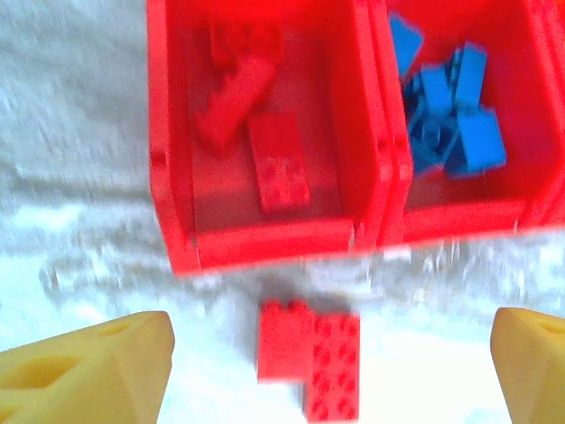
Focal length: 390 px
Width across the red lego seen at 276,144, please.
roughly 3.1 centimetres
